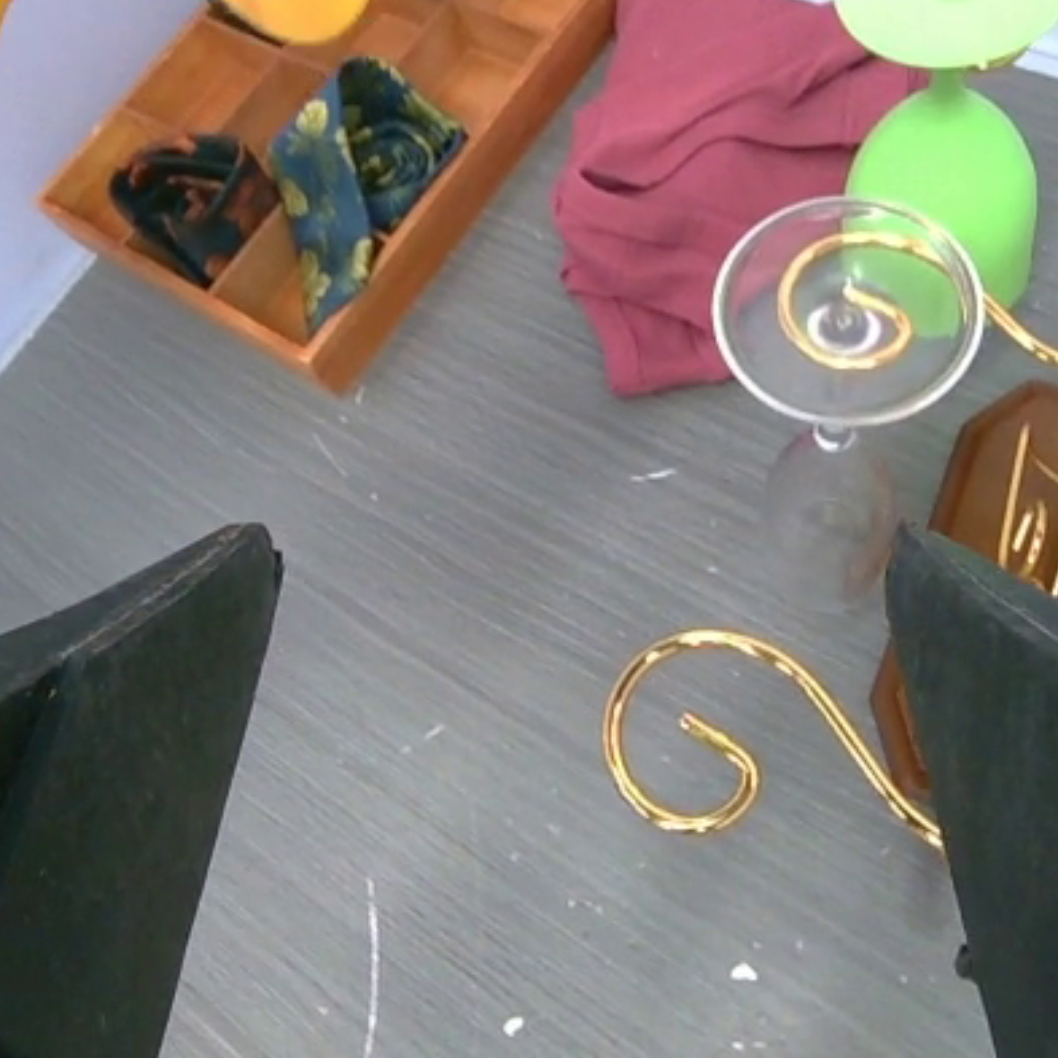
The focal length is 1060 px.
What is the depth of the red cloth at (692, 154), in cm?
66.1
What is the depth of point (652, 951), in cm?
47.3
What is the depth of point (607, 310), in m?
0.604
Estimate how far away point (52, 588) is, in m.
0.620
